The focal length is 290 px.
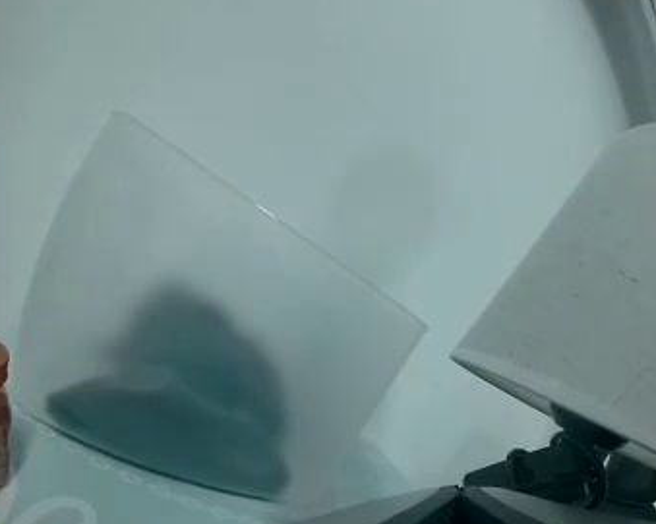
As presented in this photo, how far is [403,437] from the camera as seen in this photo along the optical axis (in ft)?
1.884

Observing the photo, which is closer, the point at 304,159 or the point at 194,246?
the point at 194,246

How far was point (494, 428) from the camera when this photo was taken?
2.221 ft

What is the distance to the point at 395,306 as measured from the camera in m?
0.283

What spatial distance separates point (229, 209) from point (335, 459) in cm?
26.3

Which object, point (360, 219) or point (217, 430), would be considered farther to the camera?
point (360, 219)

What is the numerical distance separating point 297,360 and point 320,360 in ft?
0.070

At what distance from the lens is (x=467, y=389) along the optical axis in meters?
0.641

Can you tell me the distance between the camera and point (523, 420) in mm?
724

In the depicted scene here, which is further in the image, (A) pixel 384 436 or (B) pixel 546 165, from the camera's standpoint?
(B) pixel 546 165

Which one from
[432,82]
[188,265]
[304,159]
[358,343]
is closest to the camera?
[188,265]

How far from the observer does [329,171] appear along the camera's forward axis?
0.531 metres

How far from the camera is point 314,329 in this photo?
263 mm

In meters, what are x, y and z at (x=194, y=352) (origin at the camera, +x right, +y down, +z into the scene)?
(-0.109, 0.067, 0.235)

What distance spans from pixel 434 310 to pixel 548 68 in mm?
923

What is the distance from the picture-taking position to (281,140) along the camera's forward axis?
503mm

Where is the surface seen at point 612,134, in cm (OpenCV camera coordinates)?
(121.6, -70.3, 92.6)

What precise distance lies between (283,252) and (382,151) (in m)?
0.394

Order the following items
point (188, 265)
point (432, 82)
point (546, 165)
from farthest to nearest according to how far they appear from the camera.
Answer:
point (546, 165)
point (432, 82)
point (188, 265)

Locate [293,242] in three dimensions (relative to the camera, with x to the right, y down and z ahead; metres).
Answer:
(-0.028, -0.016, 0.252)

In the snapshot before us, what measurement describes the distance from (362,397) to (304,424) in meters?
0.065

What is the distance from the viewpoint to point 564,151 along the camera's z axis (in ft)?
2.546

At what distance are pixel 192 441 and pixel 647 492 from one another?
88.0 centimetres
